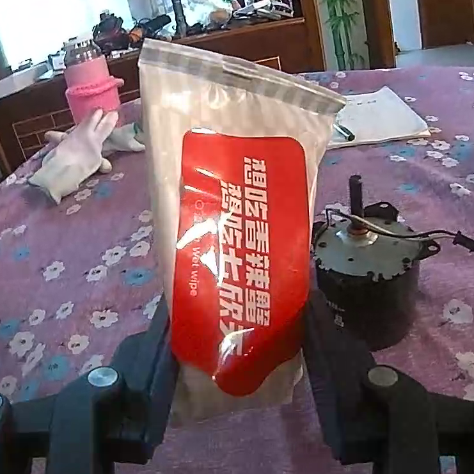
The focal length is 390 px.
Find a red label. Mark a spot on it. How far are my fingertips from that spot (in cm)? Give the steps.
Where the fingertips would meet: at (241, 301), depth ≈ 13.1 cm
Red label: at (245, 227), depth ≈ 11.1 cm
Ahead = object depth − fingertip depth = 11.1 − 13.1 = -2.0 cm
Right of the fingertips ≈ 0.1 cm
Down from the fingertips ≈ -2.7 cm
Distance = √(ahead² + right² + down²) = √((-2.0)² + 0.1² + (-2.7)²) = 3.4 cm
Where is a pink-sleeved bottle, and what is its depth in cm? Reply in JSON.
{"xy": [92, 89], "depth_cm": 52.8}
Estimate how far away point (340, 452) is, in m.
0.065
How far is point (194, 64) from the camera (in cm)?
12.0
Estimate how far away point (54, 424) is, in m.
0.059
